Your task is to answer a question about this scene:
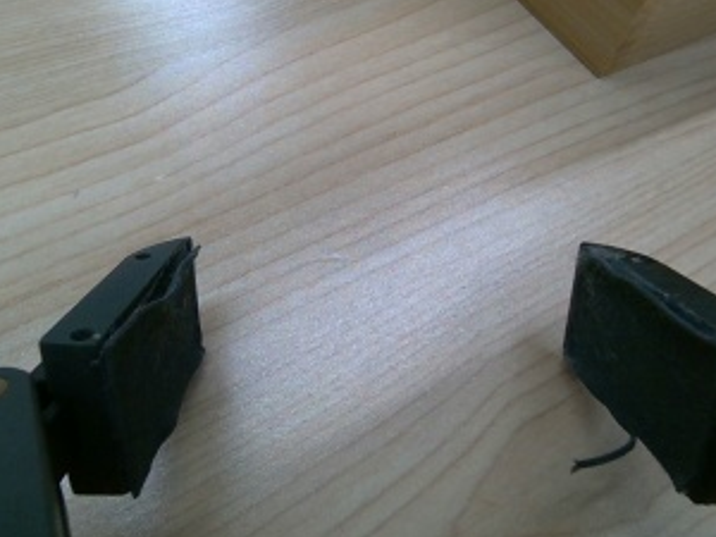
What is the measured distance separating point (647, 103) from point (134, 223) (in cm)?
13.6

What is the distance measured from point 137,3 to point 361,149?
8.3cm

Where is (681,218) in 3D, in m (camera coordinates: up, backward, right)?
(0.012, -0.126, 0.077)

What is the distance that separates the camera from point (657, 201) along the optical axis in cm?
12.8

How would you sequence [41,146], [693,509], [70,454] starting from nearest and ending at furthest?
[70,454] < [693,509] < [41,146]

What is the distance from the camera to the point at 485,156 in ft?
0.429

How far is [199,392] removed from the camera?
0.326 feet

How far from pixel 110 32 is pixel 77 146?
4.1cm

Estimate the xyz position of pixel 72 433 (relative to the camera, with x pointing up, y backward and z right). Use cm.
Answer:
(-2.1, -6.3, -3.6)

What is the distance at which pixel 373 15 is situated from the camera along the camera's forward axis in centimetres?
15.2

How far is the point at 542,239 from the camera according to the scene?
12.1cm

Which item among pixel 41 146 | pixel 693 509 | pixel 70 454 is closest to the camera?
pixel 70 454

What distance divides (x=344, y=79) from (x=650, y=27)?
0.079 m

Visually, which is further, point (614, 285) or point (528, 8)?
point (528, 8)

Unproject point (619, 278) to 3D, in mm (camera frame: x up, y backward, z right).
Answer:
(-1, -80, 39)

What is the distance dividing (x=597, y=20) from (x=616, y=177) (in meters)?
0.044

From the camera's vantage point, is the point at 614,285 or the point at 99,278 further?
the point at 99,278

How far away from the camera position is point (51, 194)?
0.383ft

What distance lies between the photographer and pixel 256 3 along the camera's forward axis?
15.1 centimetres

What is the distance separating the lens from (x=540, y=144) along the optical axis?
0.134 m

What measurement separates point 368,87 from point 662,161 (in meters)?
0.077

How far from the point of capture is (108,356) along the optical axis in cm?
6.1

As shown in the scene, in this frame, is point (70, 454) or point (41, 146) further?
point (41, 146)
